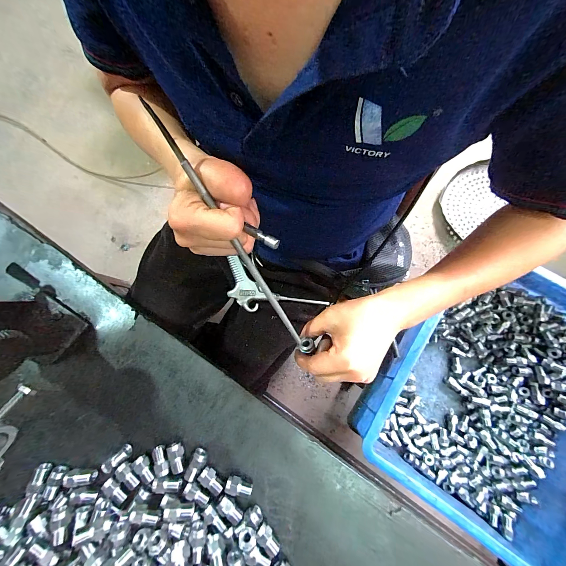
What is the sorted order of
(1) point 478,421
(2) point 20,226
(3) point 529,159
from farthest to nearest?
(1) point 478,421 > (2) point 20,226 > (3) point 529,159

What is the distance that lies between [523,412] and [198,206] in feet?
2.028

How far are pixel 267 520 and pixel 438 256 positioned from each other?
3.163 feet

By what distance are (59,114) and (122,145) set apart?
36.0 cm

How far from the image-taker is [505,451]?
0.443 meters

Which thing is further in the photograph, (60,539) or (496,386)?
(496,386)

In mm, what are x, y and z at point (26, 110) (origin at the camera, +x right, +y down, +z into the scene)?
(-1142, -768, 1140)

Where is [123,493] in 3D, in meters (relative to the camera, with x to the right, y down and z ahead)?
(-0.175, 0.230, 0.280)

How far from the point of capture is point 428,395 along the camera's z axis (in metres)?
0.499

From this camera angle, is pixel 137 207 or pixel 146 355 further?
pixel 137 207

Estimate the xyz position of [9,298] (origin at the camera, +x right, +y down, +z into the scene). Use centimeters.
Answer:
(-35.9, 2.0, 33.6)

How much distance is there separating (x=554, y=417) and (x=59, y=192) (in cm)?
156.2

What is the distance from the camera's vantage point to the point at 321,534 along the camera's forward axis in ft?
0.914

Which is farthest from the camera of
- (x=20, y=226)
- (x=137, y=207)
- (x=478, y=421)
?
(x=137, y=207)

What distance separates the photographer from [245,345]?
0.424 meters

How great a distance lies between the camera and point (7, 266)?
0.349 metres

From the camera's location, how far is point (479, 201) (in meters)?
0.946

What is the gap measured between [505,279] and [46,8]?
2219 mm

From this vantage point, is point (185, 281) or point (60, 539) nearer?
point (60, 539)

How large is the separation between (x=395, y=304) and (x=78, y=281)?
39.7cm

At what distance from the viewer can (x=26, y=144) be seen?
108.4 centimetres

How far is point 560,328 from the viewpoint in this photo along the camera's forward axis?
451mm

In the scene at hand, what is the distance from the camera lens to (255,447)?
0.299m
